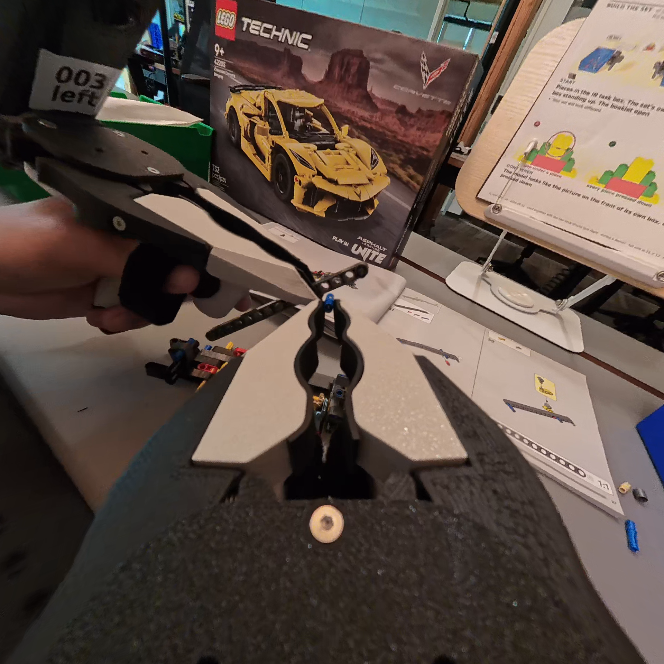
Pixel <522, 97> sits three hundred sixty-six millimetres from the camera.
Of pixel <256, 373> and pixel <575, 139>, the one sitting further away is pixel <575, 139>.
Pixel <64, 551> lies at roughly one hundred twenty-eight millimetres from the camera.
